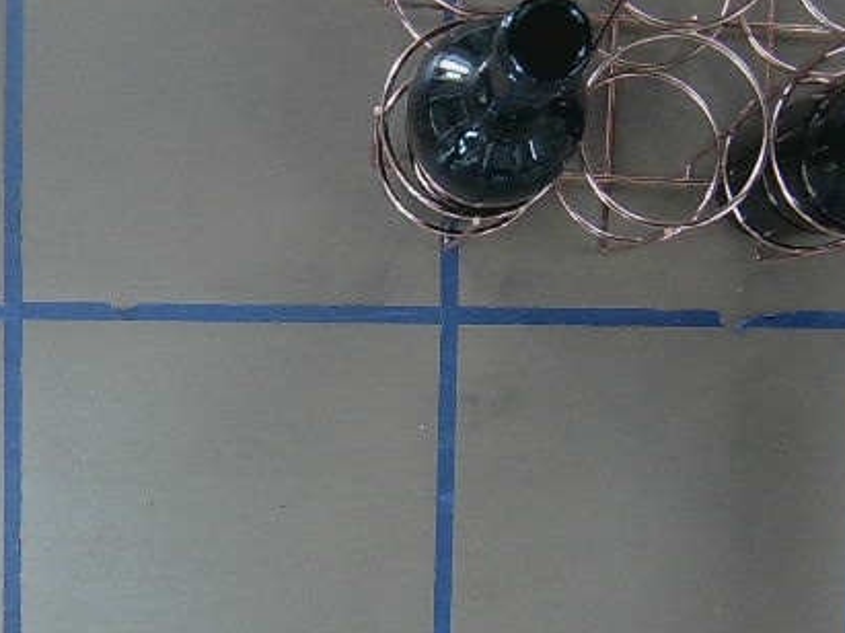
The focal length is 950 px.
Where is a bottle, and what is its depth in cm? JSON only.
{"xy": [498, 97], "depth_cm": 31.9}
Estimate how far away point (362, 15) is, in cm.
52.5
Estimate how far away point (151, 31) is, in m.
0.524
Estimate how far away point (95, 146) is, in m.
0.527
